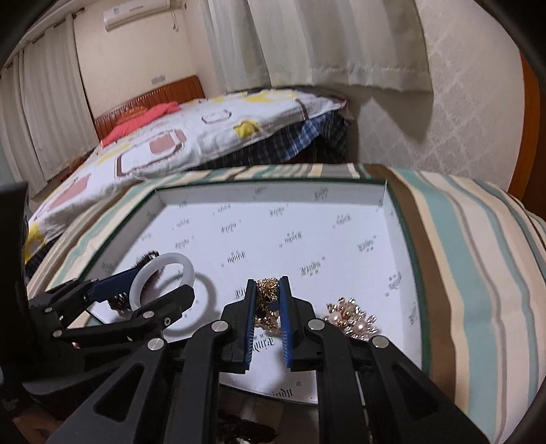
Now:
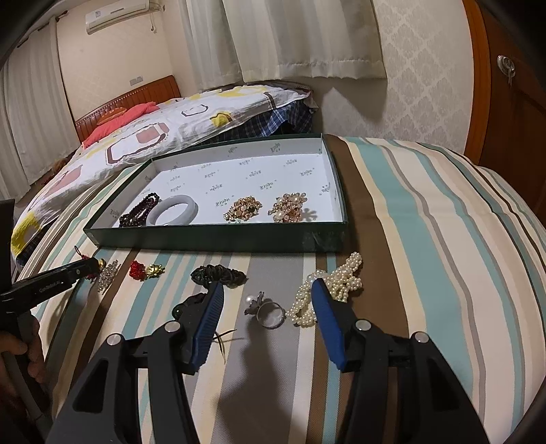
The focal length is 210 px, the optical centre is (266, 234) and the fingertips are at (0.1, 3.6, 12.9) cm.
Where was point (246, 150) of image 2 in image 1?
[280, 193]
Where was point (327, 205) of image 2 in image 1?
[395, 318]
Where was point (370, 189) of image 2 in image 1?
[446, 283]
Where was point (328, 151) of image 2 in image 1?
[398, 212]
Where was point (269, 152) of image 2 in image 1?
[312, 198]
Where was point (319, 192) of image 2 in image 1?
[385, 291]
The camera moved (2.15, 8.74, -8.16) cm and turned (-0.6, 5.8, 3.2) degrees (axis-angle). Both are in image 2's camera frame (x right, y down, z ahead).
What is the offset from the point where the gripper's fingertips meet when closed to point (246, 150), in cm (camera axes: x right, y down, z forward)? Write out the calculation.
Match in image 1: (280, 193)
Lens distortion: too large to triangulate
Depth ≈ 32.9 cm
Right of the camera ≈ -3.2 cm
Down from the camera ≈ -13.9 cm
Offset = (right, down, depth) − fingertips = (-3.2, -13.9, 32.9) − (0.1, 3.6, 12.9) = (-3.3, -17.5, 20.0) cm
Between the fingers? no
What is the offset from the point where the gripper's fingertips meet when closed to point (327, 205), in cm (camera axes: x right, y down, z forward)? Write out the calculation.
Match in image 1: (395, 318)
Lens distortion: too large to triangulate
Depth ≈ 21.8 cm
Right of the camera ≈ 6.6 cm
Down from the camera ≈ -3.1 cm
Offset = (right, down, depth) − fingertips = (6.6, -3.1, 21.8) − (0.1, 3.6, 12.9) = (6.5, -6.7, 8.9) cm
Between the fingers? no
